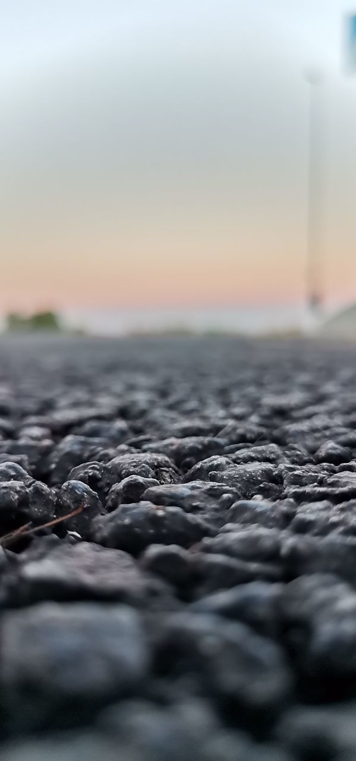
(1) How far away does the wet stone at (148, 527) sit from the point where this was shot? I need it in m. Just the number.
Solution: 0.097
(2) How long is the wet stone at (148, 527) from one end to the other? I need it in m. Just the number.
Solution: 0.012
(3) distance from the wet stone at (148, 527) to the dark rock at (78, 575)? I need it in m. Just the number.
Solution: 0.012
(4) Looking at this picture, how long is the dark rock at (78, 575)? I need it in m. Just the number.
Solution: 0.012
